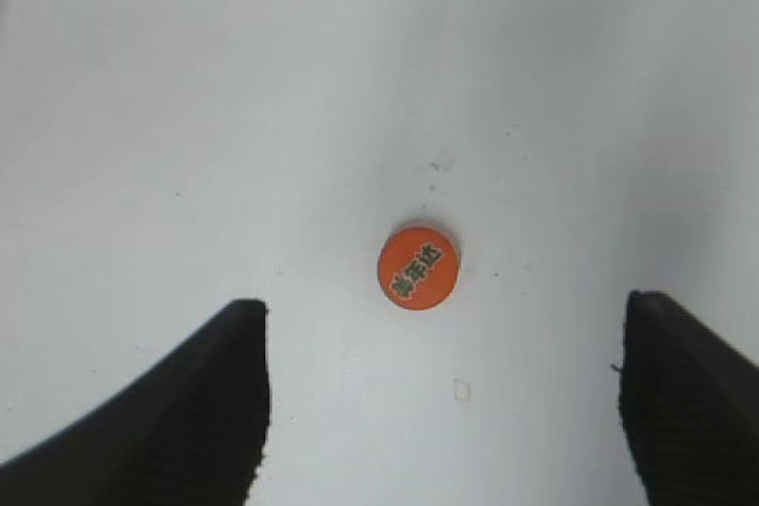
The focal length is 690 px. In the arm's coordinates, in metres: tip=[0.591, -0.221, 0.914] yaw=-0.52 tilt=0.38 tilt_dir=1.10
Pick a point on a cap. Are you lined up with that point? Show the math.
Cap: at (419, 262)
Going straight down, the gripper lands at: (450, 263)
Error right in the picture ≈ -0.011 m
Error up in the picture ≈ 0.001 m
Picture right, in the arm's axes = (cos(yaw), sin(yaw)) = (cos(-0.52), sin(-0.52)) = (0.868, -0.497)
Picture up, in the arm's axes = (-sin(yaw), cos(yaw)) = (0.497, 0.868)
Move = error right × picture right + error up × picture up = -0.011 × (0.868, -0.497) + 0.001 × (0.497, 0.868) = (-0.009, 0.006) m
Goal = tip + move = (0.591, -0.221) + (-0.009, 0.006) = (0.582, -0.215) m
Length of the move = √((-0.009)² + 0.006²) = 0.011 m
Lined up (within 0.02 m)? 0.011 < 0.02, so yes
